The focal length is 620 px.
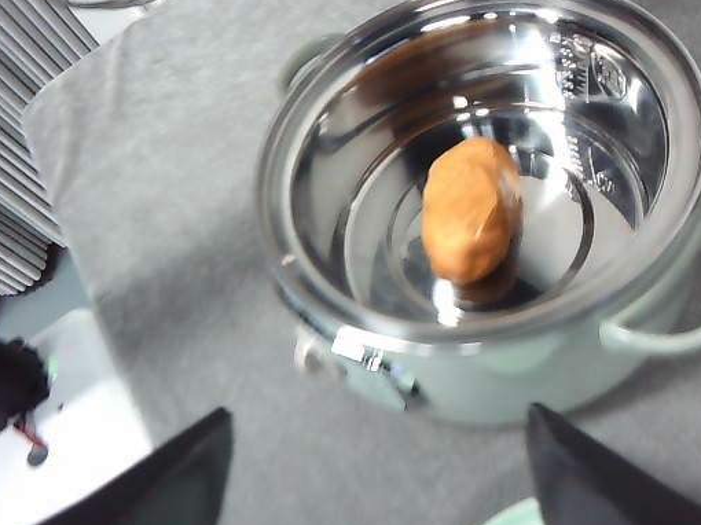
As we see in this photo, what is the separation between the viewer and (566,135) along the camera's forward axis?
0.394 m

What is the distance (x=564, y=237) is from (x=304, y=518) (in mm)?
245

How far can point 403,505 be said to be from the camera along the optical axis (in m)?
0.379

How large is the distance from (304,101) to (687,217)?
0.755 ft

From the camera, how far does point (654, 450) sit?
1.135ft

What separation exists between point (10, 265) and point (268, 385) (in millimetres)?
1424

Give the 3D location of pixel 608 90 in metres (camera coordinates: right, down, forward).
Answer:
(0.144, -0.097, 0.346)

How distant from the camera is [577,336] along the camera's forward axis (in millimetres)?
272

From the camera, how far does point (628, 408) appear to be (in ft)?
1.185

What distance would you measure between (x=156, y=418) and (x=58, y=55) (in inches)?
48.37

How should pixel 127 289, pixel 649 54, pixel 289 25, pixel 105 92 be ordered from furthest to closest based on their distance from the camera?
pixel 105 92, pixel 289 25, pixel 127 289, pixel 649 54

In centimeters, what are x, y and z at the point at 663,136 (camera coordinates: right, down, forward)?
(15.5, -6.2, 30.4)

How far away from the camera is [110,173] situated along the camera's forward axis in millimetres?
625

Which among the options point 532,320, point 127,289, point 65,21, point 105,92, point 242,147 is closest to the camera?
point 532,320

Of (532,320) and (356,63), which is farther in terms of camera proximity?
(356,63)

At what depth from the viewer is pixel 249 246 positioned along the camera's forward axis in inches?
20.49

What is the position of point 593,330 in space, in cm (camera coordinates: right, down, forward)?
(10.8, 3.0, 27.2)

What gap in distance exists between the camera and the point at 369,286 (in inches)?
16.36

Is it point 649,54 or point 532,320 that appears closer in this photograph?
point 532,320

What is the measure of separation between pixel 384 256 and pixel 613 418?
0.177 meters

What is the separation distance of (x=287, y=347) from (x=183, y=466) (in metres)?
0.364

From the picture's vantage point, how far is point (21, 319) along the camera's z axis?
1686 millimetres

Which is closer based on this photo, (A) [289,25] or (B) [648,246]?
(B) [648,246]
